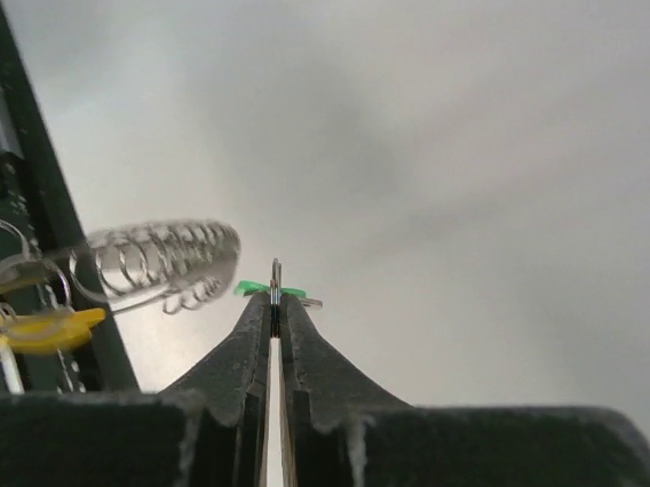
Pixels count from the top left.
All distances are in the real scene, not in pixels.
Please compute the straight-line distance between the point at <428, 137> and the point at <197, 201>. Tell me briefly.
Around 18.2 cm.

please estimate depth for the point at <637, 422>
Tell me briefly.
It's 31.3 cm away.

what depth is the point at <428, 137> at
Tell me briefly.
Close to 37.3 cm.

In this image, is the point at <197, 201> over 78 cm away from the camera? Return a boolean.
false

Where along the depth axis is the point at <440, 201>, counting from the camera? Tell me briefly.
The camera is 36.1 cm from the point at <440, 201>.

